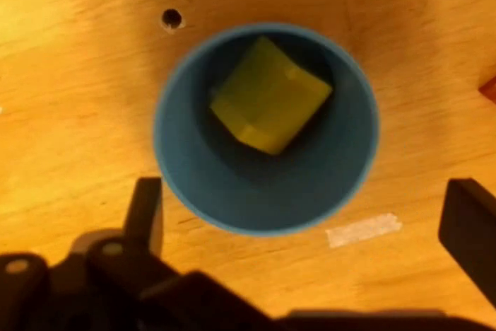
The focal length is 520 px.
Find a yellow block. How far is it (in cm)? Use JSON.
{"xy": [270, 97], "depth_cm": 22.4}
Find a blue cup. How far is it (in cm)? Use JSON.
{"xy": [263, 194], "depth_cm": 22.8}
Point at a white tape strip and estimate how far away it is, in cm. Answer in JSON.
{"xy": [379, 225], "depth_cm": 28.4}
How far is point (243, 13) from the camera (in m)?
0.240
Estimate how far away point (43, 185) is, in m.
0.281
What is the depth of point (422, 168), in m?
0.270
